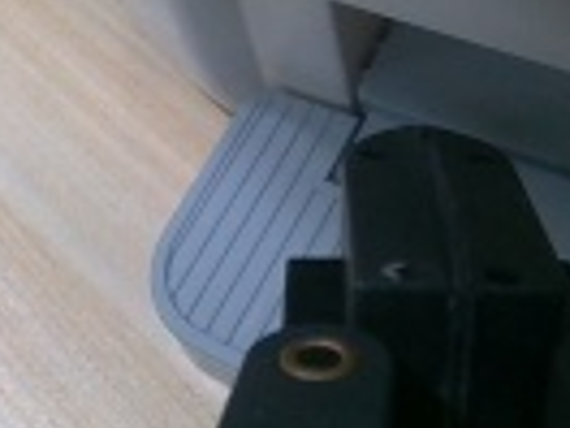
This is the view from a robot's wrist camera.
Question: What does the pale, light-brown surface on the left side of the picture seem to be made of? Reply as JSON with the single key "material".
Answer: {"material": "wood or wood-look laminate"}

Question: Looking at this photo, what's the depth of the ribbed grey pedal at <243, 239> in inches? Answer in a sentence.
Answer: Measured from the camera, the ribbed grey pedal at <243, 239> is 3.9 inches away.

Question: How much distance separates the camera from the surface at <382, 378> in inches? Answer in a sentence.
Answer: The camera sees the surface at <382, 378> at a depth of 2.7 inches.

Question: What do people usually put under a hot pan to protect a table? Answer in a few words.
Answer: A trivet or heatproof mat

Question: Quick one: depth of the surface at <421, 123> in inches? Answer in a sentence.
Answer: The scene depth at the surface at <421, 123> is 4.1 inches.

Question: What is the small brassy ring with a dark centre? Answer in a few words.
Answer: A metal-lined hole

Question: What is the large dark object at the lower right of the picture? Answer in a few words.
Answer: Part of the robot's gripper

